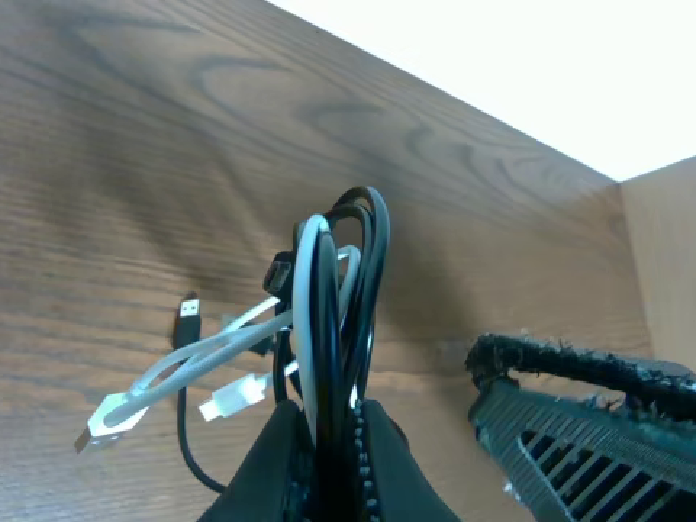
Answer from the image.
The extra depth of point (485, 273) over point (84, 250) is 10.3 in.
The extra depth of point (692, 470) over point (318, 431) is 1.2 in.
The extra depth of point (516, 186) over point (282, 226) is 10.0 in.
Point (318, 431) lies at a distance from point (516, 186) of about 23.8 in.
The distance from the camera to point (186, 118) is 13.7 in.
Point (84, 250) and point (186, 118) are 5.0 in apart.
